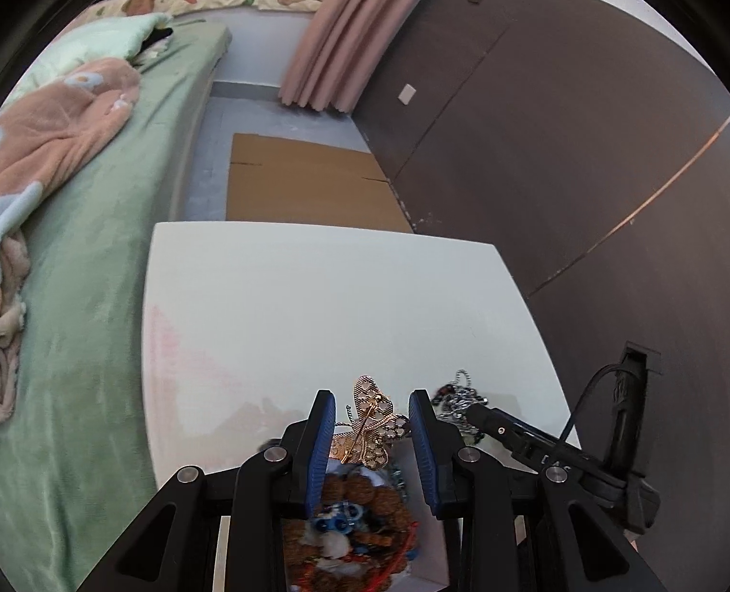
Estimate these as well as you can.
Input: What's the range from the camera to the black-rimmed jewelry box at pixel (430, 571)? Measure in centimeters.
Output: approximately 12.4 cm
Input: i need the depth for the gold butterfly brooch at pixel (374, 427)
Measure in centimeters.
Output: approximately 12.8 cm
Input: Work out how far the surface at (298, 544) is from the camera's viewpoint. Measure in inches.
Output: approximately 4.6 in
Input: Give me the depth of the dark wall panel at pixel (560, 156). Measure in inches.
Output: approximately 22.9 in
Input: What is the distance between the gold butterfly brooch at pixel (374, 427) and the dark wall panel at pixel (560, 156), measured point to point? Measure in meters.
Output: approximately 0.802 m
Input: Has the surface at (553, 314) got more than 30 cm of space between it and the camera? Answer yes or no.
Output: yes
